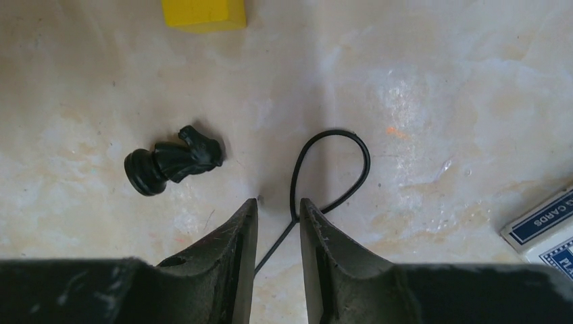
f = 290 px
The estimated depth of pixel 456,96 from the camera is 126 millimetres.
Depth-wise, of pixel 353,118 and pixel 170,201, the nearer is pixel 353,118.
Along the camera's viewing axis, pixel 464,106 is 127 millimetres out.
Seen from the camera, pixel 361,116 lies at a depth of 134 millimetres.
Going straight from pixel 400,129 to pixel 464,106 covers 28 millimetres.
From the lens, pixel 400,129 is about 134 millimetres away.
